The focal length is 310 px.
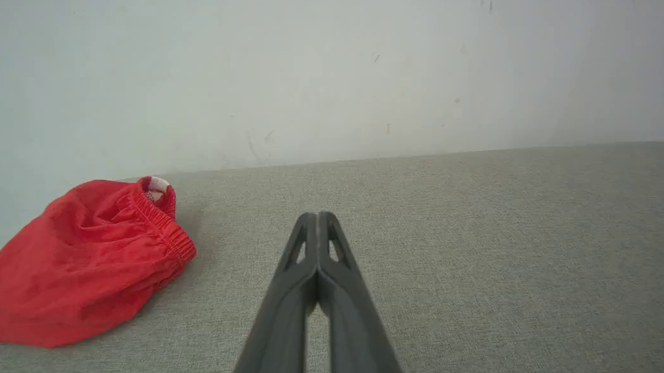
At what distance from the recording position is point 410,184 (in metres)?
0.396

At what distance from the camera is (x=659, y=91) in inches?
23.19

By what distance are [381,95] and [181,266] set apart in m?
0.434

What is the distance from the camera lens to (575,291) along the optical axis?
0.253 m

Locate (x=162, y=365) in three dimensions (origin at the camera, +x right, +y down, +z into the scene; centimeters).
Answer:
(-12.2, 12.8, 22.3)

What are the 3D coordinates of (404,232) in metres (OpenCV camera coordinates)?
(0.072, 0.046, 0.318)

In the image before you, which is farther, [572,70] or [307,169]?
[572,70]

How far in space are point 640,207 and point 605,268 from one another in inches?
5.30

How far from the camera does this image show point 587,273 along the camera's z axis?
0.267 m

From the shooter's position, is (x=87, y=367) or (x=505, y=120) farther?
(x=505, y=120)

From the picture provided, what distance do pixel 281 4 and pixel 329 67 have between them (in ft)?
0.397

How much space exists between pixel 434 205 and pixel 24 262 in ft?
1.237

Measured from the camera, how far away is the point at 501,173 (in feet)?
1.347

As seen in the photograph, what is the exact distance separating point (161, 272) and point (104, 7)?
445mm

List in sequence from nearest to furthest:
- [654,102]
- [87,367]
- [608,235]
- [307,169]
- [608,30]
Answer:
[87,367] → [608,235] → [307,169] → [608,30] → [654,102]

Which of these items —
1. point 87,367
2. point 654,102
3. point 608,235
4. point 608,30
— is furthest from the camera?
point 654,102

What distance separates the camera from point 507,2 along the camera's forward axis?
483 millimetres

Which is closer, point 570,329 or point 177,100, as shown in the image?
point 570,329

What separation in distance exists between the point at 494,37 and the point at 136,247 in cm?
58.5

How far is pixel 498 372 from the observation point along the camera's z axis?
0.209 metres

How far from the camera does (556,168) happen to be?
419 millimetres

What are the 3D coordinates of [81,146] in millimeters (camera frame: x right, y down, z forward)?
(-480, -76, 580)

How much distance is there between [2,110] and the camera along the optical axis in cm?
52.7
